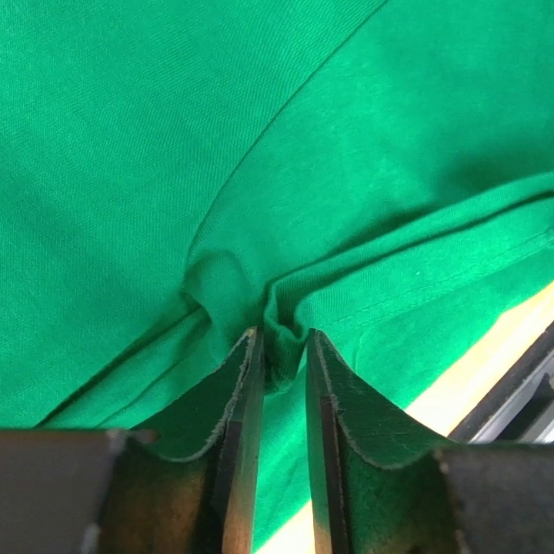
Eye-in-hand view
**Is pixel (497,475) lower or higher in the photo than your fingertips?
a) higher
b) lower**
b)

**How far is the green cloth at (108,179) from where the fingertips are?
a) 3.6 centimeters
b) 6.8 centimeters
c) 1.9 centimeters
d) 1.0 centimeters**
b)

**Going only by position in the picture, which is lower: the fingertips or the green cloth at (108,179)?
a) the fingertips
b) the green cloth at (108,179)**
a)

